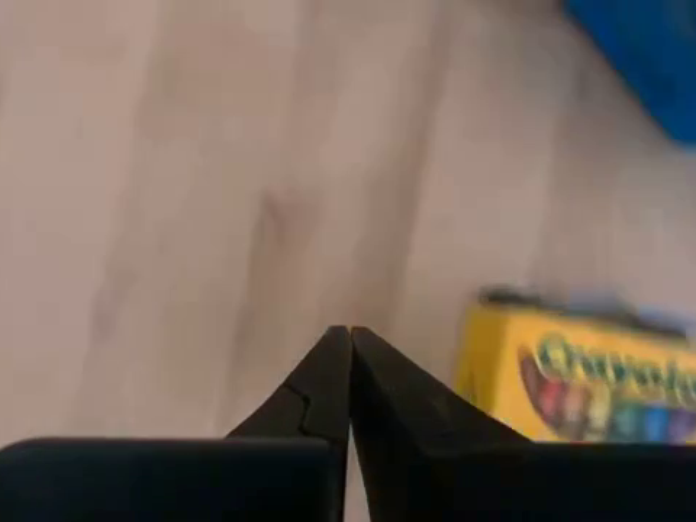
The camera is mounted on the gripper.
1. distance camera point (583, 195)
162 millimetres
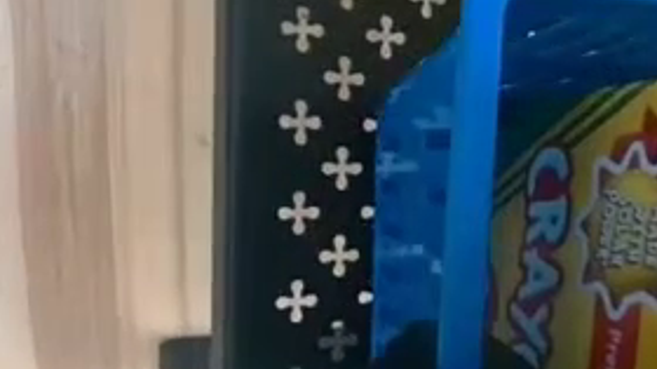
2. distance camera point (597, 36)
97 millimetres
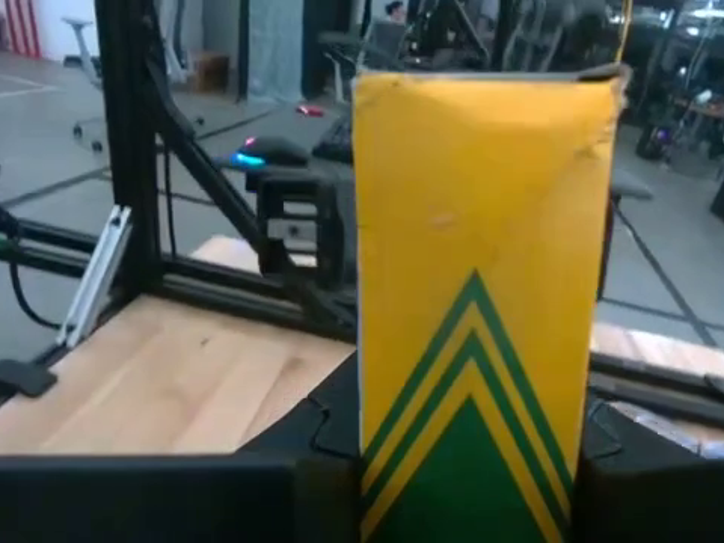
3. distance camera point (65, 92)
4178 millimetres
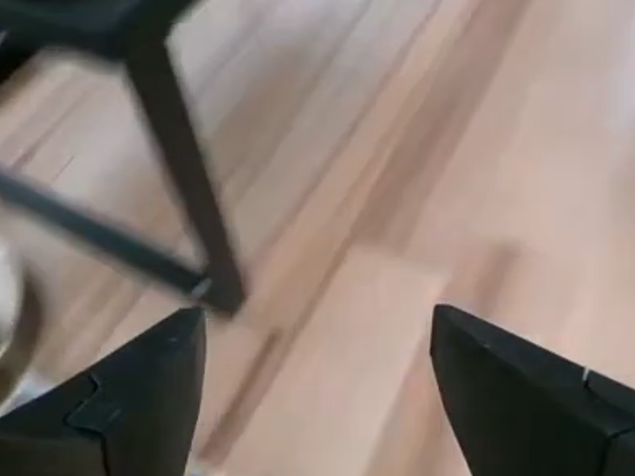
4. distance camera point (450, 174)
261 millimetres
